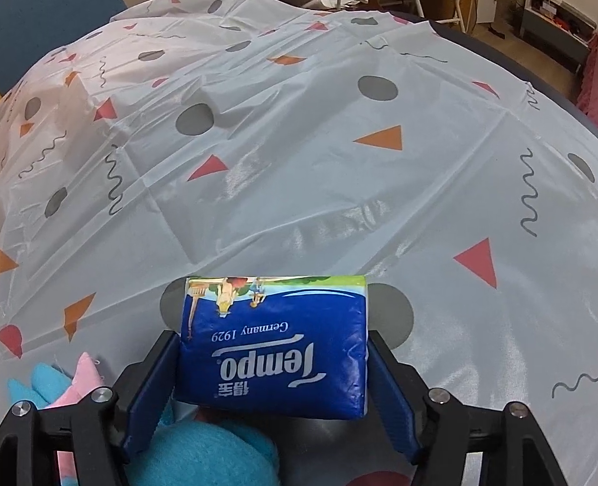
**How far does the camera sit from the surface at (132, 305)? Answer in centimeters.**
14.2cm

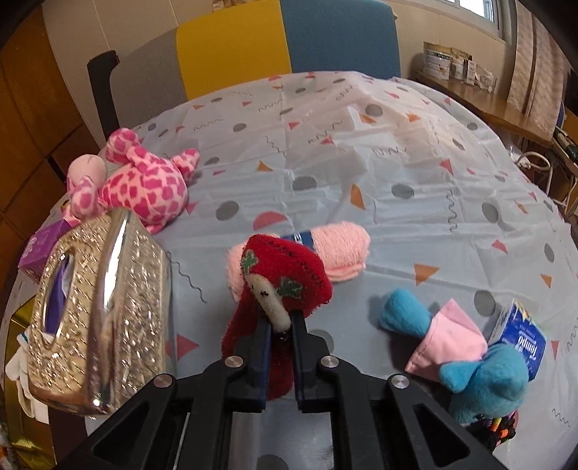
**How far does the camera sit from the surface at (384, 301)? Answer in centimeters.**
18.6cm

